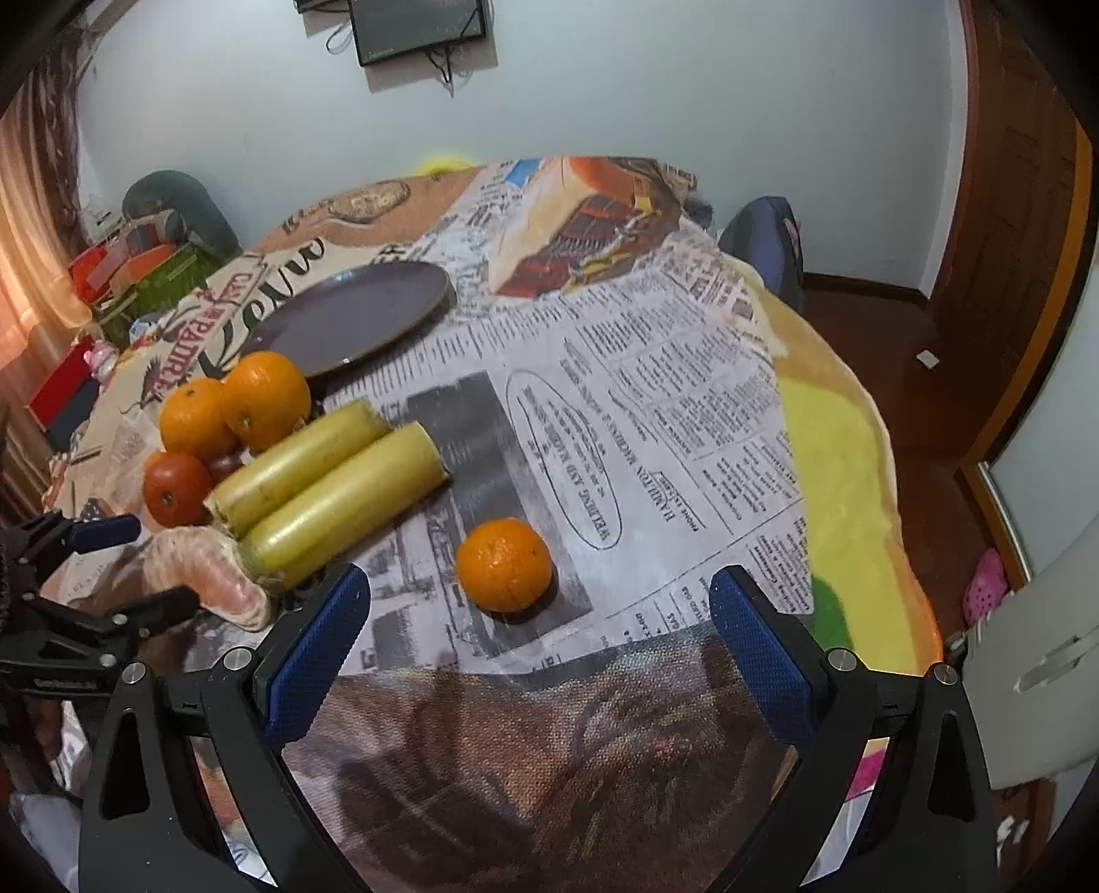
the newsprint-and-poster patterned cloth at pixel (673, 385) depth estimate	9.5 inches
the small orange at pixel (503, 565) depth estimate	5.9 inches
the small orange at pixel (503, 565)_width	1.4 inches
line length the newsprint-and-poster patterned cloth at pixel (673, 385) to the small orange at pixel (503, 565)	6.0 inches
